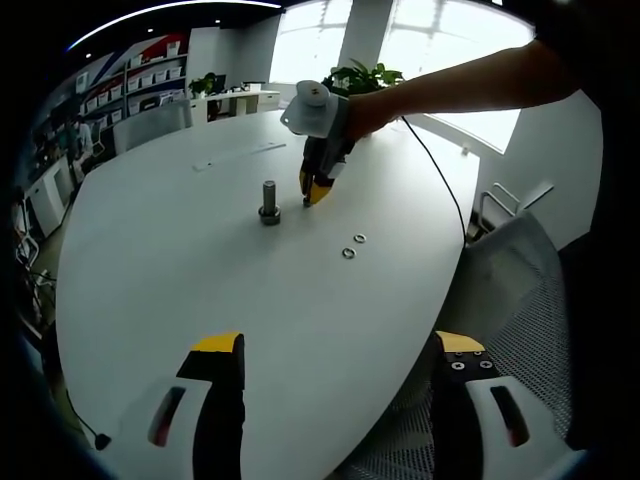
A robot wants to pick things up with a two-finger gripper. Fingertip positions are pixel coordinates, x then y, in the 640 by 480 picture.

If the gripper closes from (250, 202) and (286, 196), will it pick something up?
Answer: Yes

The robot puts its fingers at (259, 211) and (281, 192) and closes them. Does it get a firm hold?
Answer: Yes

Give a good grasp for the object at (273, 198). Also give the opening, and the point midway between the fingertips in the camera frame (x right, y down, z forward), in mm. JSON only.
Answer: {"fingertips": [[254, 204], [285, 200]], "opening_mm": 48, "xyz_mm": [-91, -64, 301]}

